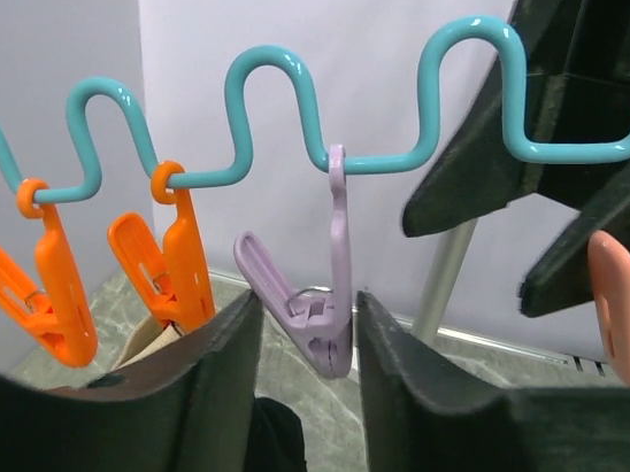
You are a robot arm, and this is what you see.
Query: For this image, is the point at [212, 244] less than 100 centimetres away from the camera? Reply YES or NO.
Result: YES
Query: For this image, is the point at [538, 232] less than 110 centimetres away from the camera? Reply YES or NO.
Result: YES
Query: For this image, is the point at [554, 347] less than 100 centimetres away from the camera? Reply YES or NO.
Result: YES
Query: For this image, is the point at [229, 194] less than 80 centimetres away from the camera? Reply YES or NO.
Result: YES
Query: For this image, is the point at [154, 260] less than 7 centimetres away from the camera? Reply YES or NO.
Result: NO
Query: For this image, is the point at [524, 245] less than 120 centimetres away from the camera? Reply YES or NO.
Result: YES
